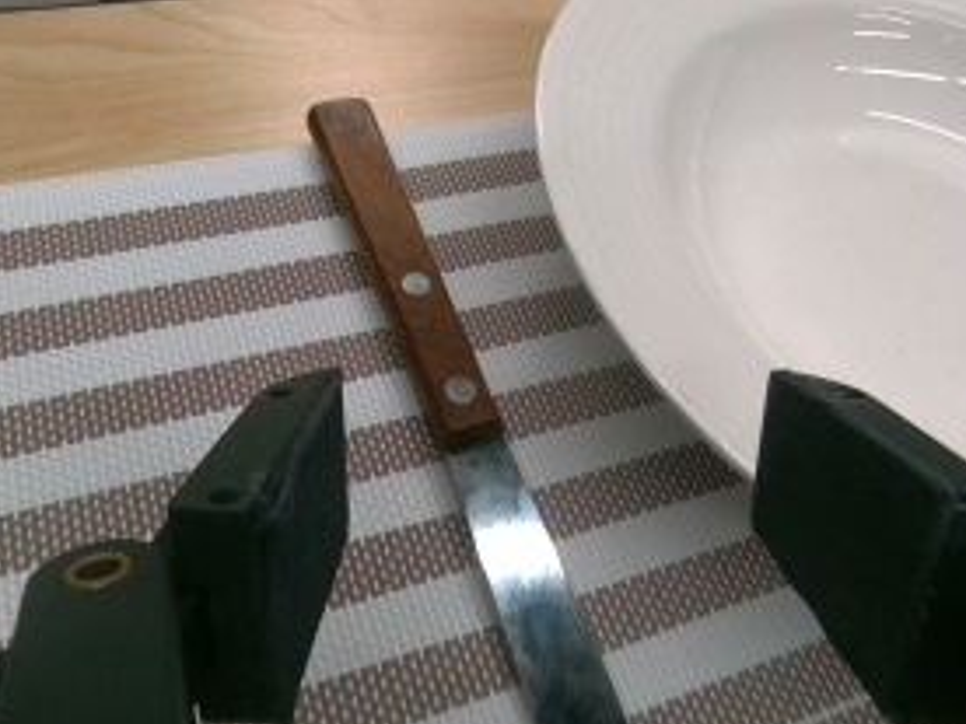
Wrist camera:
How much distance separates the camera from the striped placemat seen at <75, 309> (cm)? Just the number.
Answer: 15.8
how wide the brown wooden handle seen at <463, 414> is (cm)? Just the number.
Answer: 1.4
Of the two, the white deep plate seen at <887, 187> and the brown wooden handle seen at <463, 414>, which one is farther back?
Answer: white deep plate
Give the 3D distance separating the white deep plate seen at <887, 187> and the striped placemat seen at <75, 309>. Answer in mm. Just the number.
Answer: 201
